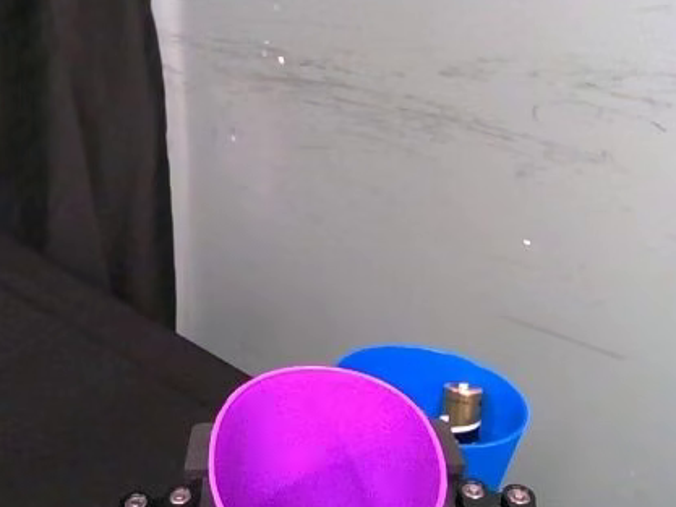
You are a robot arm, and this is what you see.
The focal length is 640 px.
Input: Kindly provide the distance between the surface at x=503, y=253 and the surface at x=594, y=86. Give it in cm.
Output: 18.5
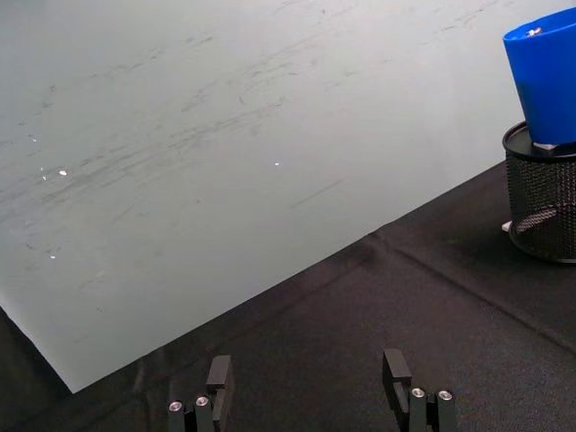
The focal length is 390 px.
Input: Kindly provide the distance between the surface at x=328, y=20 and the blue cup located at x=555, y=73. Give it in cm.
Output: 49.2
